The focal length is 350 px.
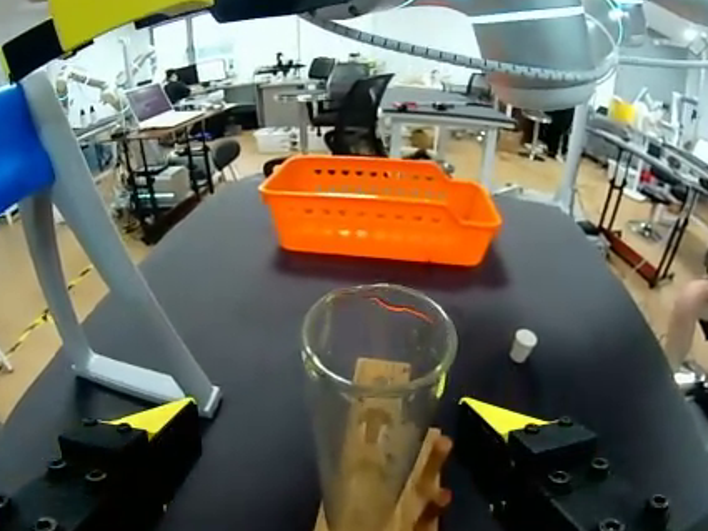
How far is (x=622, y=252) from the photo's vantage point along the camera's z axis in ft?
6.325

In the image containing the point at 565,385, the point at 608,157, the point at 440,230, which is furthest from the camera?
the point at 608,157

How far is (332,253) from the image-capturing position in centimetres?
44.9

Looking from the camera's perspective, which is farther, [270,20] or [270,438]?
[270,20]

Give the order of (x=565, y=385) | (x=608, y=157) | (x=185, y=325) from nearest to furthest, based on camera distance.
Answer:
1. (x=565, y=385)
2. (x=185, y=325)
3. (x=608, y=157)

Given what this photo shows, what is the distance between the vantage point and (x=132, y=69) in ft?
7.670

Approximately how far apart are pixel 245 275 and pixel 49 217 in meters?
0.251

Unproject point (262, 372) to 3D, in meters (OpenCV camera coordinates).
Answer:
(-0.079, 0.093, 0.291)

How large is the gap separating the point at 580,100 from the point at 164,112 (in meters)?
2.196

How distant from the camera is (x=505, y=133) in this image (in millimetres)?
3967

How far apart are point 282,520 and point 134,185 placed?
7.135 feet

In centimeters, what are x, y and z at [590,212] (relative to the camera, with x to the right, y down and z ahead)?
(206.6, -47.1, 255.6)

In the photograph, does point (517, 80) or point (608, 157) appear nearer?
point (517, 80)

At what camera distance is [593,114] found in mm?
3874

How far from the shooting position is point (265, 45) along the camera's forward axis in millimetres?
4403

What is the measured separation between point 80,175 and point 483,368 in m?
0.340

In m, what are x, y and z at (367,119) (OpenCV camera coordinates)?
(0.067, -0.651, 1.480)

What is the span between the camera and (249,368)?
11.56 inches

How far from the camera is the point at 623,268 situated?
1.833 meters

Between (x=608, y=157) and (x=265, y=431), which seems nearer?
(x=265, y=431)

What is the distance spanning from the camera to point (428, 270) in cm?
42.5

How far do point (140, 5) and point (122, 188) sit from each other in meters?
2.925

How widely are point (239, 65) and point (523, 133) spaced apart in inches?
166.15
